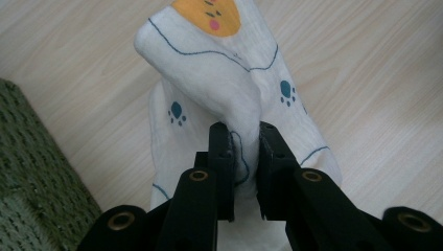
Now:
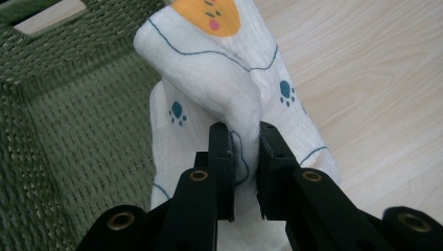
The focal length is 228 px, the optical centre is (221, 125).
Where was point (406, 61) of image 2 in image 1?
[316, 85]
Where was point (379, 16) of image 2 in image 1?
[272, 33]
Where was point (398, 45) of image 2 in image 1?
[302, 66]
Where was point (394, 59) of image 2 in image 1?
[300, 85]
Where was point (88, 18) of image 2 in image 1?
out of view
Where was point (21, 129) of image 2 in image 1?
out of view
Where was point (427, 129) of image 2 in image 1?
[358, 170]
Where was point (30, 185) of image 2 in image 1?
out of view
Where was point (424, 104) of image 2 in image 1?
[348, 137]
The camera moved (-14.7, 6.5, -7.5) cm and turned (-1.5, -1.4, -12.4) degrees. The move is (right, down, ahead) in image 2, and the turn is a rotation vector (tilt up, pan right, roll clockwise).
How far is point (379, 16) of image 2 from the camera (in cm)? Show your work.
In image 1: (272, 33)
Lens distortion: small
Without the rotation = (272, 33) rotated by (1.5, 1.4, 12.4) degrees = (298, 39)
Shift in x = 298 - 379 = -81 px
Pixels from centre = 298 - 221 = 77 px
Depth = (focal length * move right - pixels from centre * move ahead) / shift = (228 * (-14.7) - 77 * (-7.5)) / (-81) = (-3351.6 - (-577.5)) / (-81) = -2774.1 / (-81) = 34.2 cm
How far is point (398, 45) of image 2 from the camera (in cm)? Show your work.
In image 1: (302, 66)
Lens distortion: small
Without the rotation = (302, 66) rotated by (1.5, 1.4, 12.4) degrees = (320, 79)
Shift in x = 320 - 398 = -78 px
Pixels from centre = 320 - 221 = 99 px
Depth = (focal length * move right - pixels from centre * move ahead) / shift = (228 * (-14.7) - 99 * (-7.5)) / (-78) = (-3351.6 - (-742.5)) / (-78) = -2609.1 / (-78) = 33.4 cm
